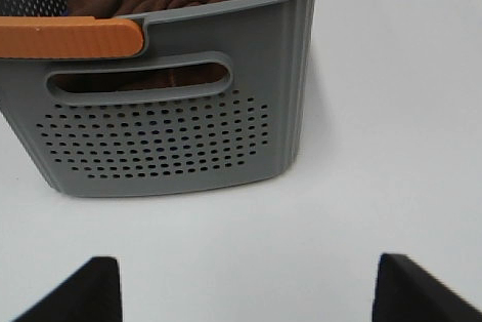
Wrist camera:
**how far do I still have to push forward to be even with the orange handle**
20.7 cm.

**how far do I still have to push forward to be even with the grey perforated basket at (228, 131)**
27.2 cm.

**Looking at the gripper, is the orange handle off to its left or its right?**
Confirmed: left.

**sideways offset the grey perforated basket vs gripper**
About 0.9 cm left, I think.

